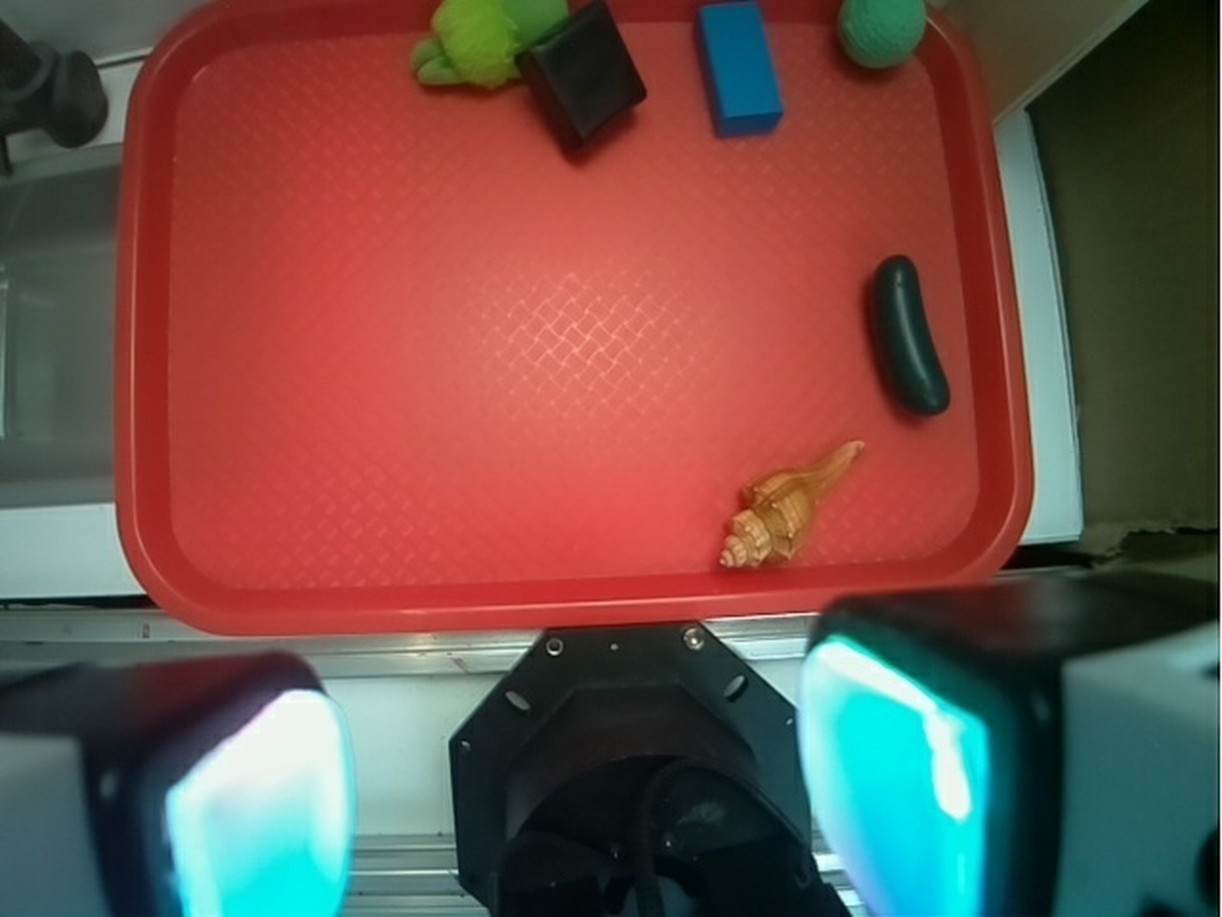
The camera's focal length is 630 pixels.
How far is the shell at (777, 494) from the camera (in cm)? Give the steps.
True span: about 2.8 cm
Edges: (755, 481), (813, 517)
Span in the image = sqrt((813 - 755)^2 + (517 - 481)^2) = 68 px
Distance from the camera = focal length * true span / span in the image = 630 * 2.8 / 68 = 25.9 cm
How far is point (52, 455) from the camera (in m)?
0.286
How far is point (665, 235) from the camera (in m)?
0.292
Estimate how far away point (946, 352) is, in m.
0.290
